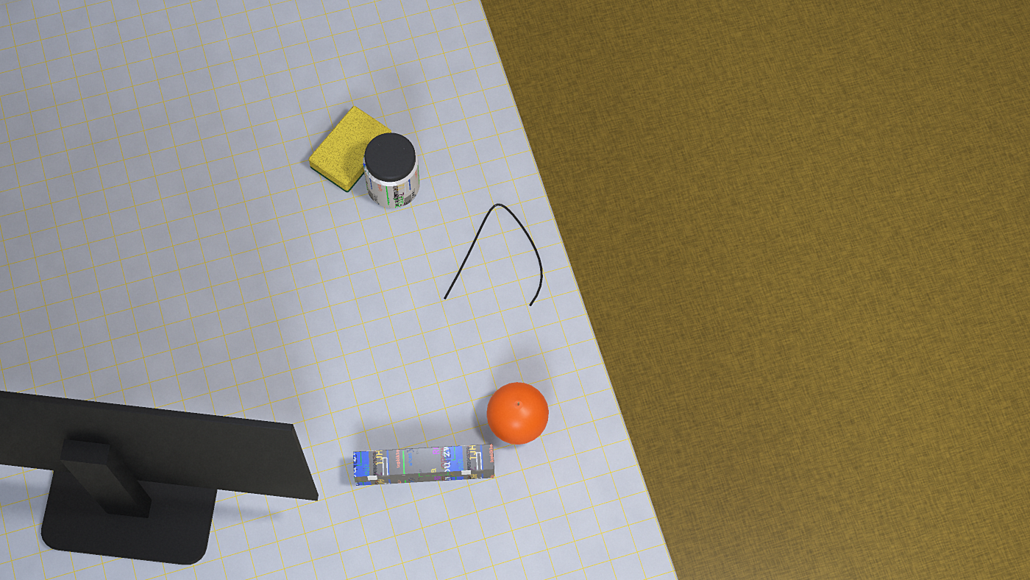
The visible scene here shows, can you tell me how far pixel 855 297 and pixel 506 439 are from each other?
3.801 feet

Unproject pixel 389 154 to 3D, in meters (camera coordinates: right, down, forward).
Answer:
(-0.173, -0.188, 2.305)

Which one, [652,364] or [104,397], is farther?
[652,364]

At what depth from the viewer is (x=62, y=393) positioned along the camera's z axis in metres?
2.28

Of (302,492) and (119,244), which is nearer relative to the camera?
(302,492)

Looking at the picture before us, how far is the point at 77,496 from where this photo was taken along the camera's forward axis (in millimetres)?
2216

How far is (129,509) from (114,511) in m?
0.03

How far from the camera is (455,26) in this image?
8.187ft

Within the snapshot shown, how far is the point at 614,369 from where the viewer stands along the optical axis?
309.7cm

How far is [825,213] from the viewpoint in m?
3.22

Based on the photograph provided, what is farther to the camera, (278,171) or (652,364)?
(652,364)

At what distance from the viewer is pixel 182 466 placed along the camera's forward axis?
203.0 cm

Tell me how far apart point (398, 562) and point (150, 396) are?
0.41 metres

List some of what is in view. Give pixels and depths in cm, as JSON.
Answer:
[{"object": "monitor", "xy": [146, 454], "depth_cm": 199.6}, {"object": "box", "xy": [424, 464], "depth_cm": 220.7}]

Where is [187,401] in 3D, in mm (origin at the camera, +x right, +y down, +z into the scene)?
(-446, 152, 2277)

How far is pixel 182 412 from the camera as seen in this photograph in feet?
6.00

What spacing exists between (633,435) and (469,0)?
93.0cm

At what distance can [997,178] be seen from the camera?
3255 mm
